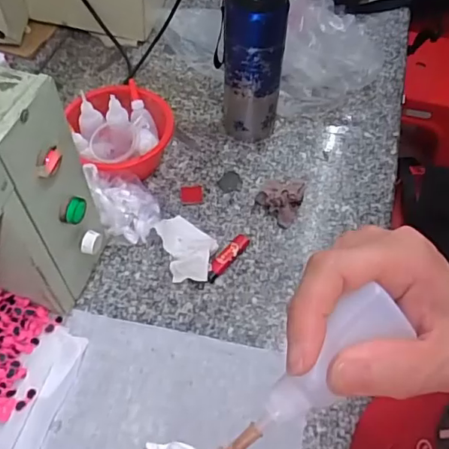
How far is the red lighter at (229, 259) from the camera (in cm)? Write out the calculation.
Opposite edges: (248, 237), (207, 280)
Real span: about 7.5 cm
Span in pixels = sqrt((248 - 207)^2 + (280 - 237)^2) = 59 px
Focal length: about 510 px
Distance from the camera = focal length * real span / span in pixels = 510 * 7.5 / 59 = 64.8 cm
